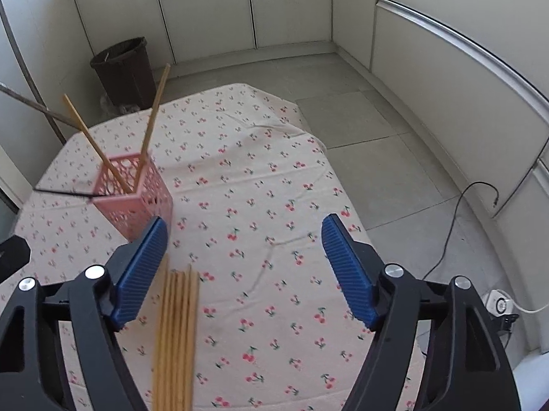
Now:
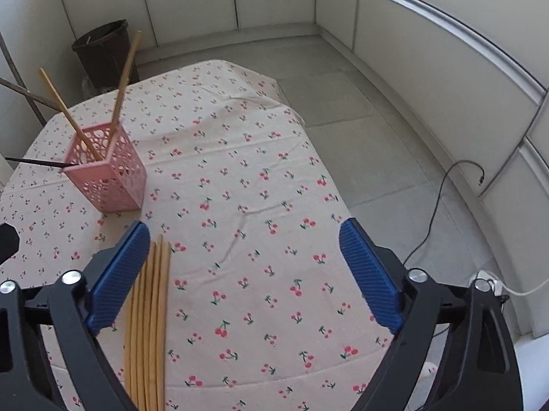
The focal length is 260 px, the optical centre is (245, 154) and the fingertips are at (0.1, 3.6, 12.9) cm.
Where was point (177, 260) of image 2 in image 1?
[206, 289]
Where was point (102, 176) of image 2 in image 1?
[131, 207]
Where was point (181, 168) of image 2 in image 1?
[208, 197]
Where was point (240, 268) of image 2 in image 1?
[268, 297]
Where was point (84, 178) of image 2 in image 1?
[112, 208]
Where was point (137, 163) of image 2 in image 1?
[164, 192]
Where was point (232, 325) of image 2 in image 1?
[258, 350]
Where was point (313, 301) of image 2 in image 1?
[336, 328]
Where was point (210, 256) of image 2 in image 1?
[238, 285]
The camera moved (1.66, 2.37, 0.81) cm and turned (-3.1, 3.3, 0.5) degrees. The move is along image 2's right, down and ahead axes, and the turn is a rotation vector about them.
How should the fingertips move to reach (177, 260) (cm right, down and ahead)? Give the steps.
In image 1: (206, 289)
Lens distortion: too large to triangulate
Depth ≈ 27.0 cm
Right of the camera ≈ -7.7 cm
Down from the camera ≈ 12.0 cm
From the fingertips = (right, down, depth) − fingertips = (-7.7, 12.0, 27.0) − (0.1, 3.6, 12.9) = (-7.8, 8.4, 14.1) cm
Between the fingers? no
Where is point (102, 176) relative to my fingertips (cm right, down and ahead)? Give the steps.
In image 1: (131, 207)
Lens distortion: too large to triangulate
Depth ≈ 26.2 cm
Right of the camera ≈ -16.1 cm
Down from the camera ≈ 2.5 cm
From the fingertips = (right, down, depth) − fingertips = (-16.1, 2.5, 26.2) − (0.1, 3.6, 12.9) = (-16.2, -1.1, 13.3) cm
Between the fingers? no
